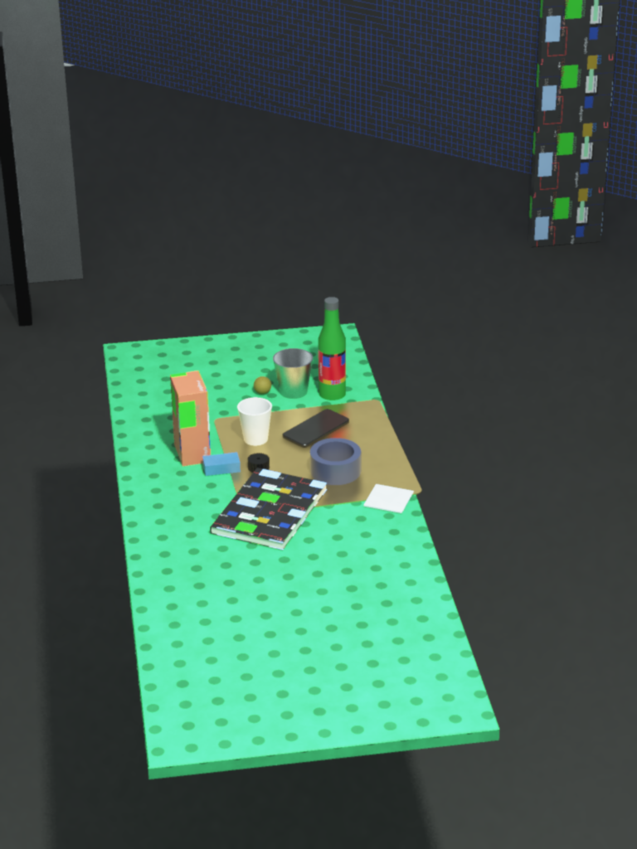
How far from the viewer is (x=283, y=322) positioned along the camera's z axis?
5952 millimetres

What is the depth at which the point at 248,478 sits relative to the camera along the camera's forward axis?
12.142ft

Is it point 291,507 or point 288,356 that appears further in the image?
point 288,356

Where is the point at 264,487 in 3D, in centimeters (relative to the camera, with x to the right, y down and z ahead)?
(-10.9, 12.6, 367.2)

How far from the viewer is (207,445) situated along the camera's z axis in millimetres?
3766

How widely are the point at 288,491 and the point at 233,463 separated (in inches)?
5.84

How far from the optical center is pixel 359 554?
3.50 m

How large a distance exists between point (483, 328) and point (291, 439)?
2164 mm

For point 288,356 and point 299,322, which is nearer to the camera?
point 288,356

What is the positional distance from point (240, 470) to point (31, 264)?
2.63 m

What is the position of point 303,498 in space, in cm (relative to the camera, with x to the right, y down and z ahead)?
(-2.9, 14.8, 363.5)

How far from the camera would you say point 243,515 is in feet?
11.77

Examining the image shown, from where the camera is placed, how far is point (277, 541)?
3.51m

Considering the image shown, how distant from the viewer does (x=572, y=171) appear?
626.7cm

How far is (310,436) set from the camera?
12.633 feet

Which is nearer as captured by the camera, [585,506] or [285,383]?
[285,383]

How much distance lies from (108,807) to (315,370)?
3.521 ft

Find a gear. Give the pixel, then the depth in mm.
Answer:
(258, 462), 3739 mm

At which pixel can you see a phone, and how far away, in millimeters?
[315, 428], 3879 millimeters
